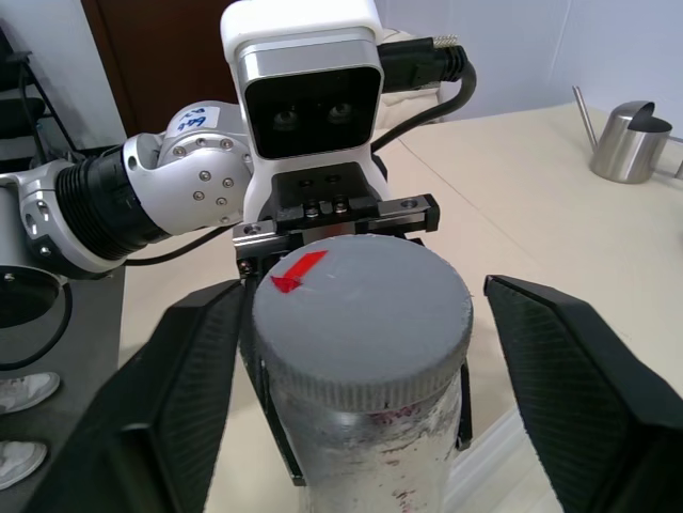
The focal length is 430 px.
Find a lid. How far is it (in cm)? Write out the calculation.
Location: (364, 315)
Edges: (255, 323), (471, 323)
Size in pixels = 471 - 255 = 216 px
True size ≈ 4.1 cm
Distance = focal length * true size / size in pixels = 430 * 4.1 / 216 = 8.2 cm
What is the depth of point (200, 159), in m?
0.205
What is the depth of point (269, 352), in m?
0.079
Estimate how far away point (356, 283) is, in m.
0.088
